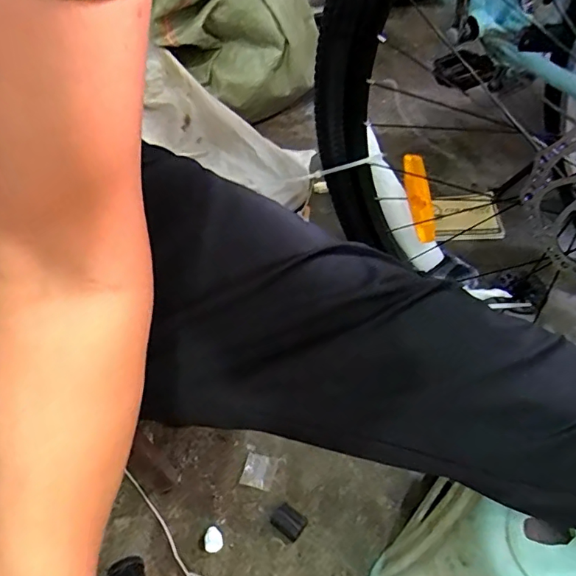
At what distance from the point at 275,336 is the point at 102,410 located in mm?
106

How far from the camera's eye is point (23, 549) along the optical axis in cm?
23.4

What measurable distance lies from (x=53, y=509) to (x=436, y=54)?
985 mm

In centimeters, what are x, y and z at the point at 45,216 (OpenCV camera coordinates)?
(-10.6, -3.1, 21.1)

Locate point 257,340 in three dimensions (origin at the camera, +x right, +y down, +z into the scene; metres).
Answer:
(-0.019, 0.033, 0.299)

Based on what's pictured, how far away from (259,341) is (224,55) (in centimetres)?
74.3

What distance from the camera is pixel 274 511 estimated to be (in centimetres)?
55.1

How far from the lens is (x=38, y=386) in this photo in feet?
0.761

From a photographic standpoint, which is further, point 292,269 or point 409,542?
point 409,542

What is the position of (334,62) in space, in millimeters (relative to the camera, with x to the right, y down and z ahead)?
(47, -229, 489)

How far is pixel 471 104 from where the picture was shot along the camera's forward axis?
0.905 meters

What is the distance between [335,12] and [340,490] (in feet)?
1.676

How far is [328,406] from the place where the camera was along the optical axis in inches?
11.98

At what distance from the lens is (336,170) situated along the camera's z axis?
582mm

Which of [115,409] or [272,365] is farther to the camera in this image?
[272,365]

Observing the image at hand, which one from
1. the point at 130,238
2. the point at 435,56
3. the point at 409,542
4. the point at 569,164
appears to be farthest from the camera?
the point at 435,56

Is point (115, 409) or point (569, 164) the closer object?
point (115, 409)

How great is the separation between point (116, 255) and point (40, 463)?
10.7 centimetres

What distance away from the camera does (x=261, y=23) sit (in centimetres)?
86.8

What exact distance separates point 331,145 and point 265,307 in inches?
12.60

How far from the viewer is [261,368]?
30.5 centimetres

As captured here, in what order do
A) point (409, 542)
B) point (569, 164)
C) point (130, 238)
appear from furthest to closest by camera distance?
point (409, 542)
point (569, 164)
point (130, 238)

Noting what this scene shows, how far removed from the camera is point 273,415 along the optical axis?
0.315 m
